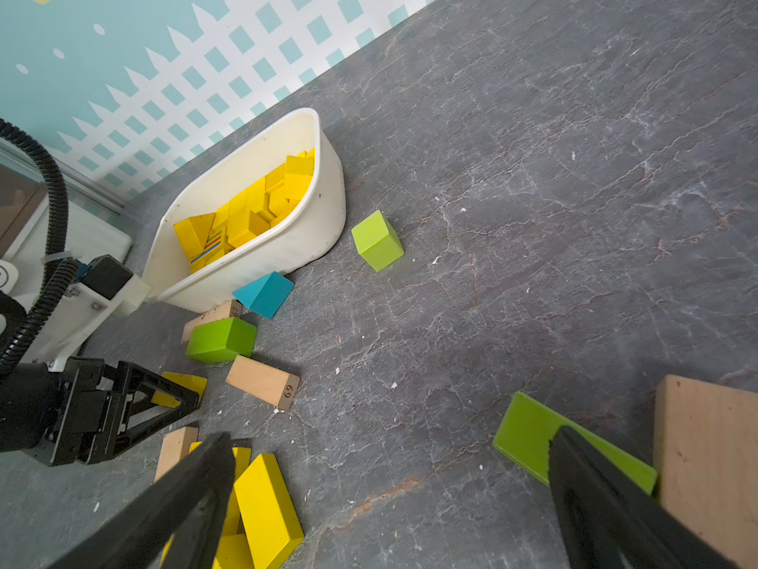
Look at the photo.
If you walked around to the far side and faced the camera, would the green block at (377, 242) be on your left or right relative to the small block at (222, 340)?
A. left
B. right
A. left
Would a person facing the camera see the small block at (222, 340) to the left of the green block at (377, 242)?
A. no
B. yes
A. no
